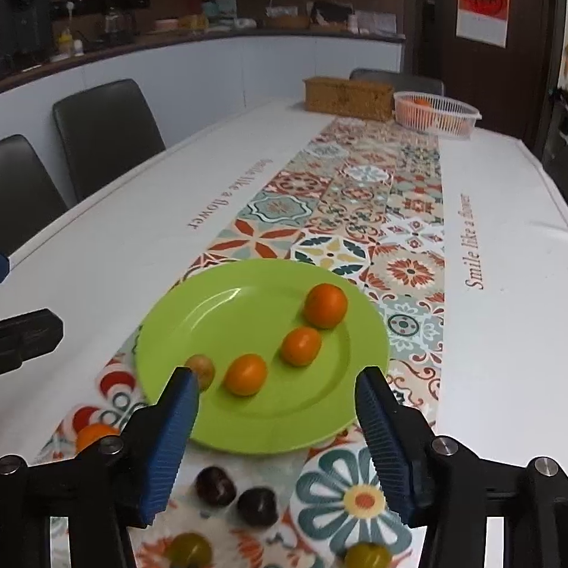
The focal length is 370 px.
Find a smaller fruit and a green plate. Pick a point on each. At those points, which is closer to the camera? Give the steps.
Smaller fruit: at (300, 348), depth ~ 29.6 cm
Green plate: at (230, 311), depth ~ 35.9 cm
Compare the depths: 29.6 < 35.9
Closer to the camera: smaller fruit
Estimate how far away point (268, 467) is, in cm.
24.0
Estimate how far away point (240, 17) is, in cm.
194.4
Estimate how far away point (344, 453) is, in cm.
24.6
